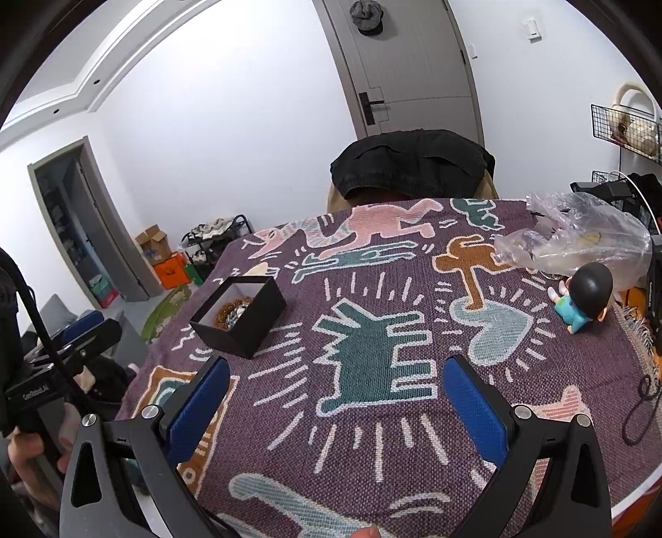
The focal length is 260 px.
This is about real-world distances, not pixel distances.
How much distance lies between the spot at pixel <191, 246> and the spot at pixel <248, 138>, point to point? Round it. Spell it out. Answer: One hundred six centimetres.
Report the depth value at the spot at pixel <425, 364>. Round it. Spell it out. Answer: Twenty-six centimetres.
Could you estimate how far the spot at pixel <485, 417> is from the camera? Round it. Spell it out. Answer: Six centimetres.
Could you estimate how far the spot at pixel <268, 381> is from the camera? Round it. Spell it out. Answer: Twenty-nine centimetres.
